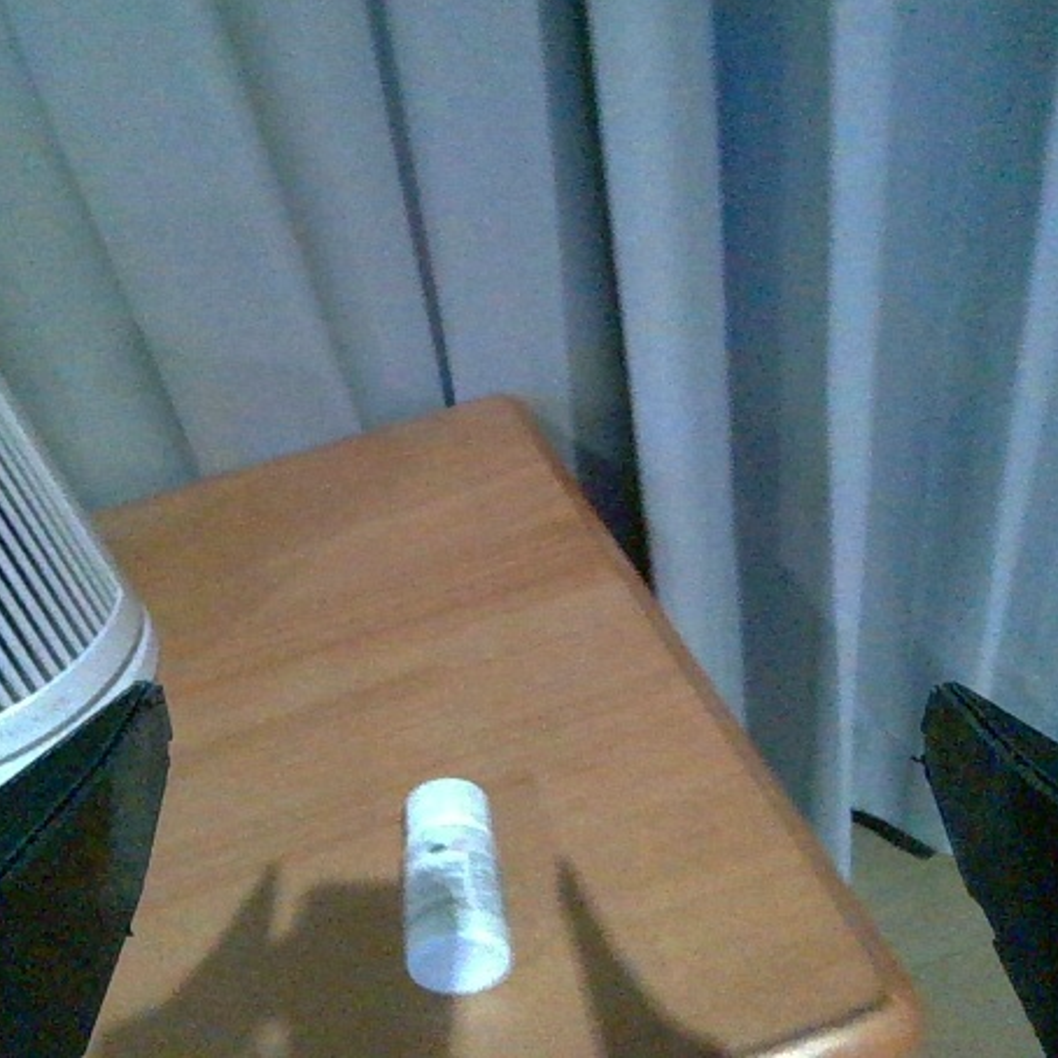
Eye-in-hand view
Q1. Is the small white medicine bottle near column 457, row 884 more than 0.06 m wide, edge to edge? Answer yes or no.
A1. No

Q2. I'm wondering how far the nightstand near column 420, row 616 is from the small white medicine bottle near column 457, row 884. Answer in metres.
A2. 0.155 m

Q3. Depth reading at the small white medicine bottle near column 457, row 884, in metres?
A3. 0.259 m

